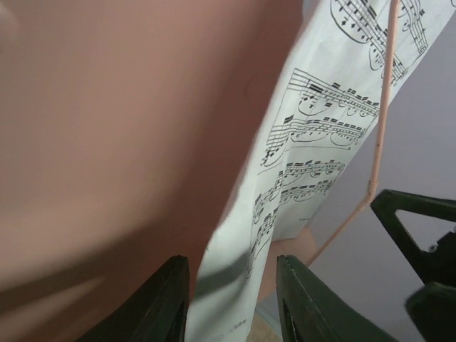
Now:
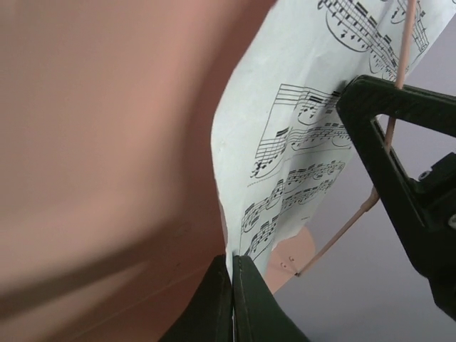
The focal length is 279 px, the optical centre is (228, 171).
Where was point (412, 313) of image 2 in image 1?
hidden
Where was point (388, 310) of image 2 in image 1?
[391, 305]
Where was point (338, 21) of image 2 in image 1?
moved
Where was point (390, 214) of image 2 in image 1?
moved
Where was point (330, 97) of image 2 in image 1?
moved
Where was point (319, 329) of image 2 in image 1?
hidden
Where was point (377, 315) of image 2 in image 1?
[380, 310]
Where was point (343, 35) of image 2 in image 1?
moved
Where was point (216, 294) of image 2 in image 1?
on the gripper
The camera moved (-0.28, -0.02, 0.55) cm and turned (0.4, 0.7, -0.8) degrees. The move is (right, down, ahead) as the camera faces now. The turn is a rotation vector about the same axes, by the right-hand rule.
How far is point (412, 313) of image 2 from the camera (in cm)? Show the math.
In image 1: hidden, so can't triangulate
Estimated depth ≈ 56.8 cm
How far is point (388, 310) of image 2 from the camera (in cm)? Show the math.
In image 1: (391, 305)
Lens distortion: small
With the camera's turn undone = (391, 305) rotated by (-0.4, -0.7, 0.8) degrees = (385, 309)
Shift in x = 385 − 388 = -3 px, too small to triangulate
Estimated depth ≈ 58.9 cm
